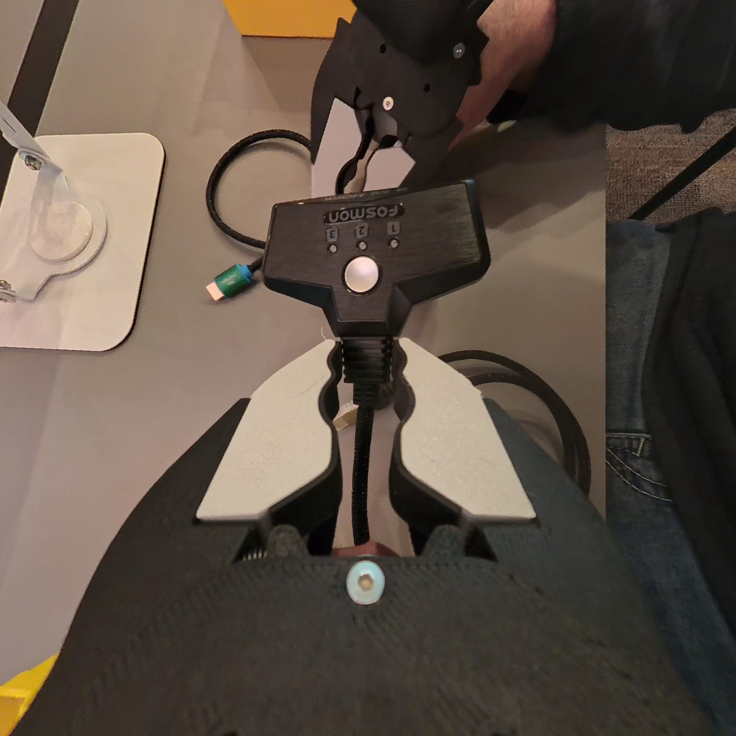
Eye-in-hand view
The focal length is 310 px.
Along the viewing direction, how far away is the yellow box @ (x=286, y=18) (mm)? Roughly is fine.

302mm.

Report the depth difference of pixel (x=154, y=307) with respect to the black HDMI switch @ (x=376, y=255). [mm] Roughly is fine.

161mm.

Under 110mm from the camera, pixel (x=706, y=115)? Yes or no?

No.

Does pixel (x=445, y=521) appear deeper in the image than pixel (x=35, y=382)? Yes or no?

No.

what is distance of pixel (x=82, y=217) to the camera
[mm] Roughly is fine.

297mm.

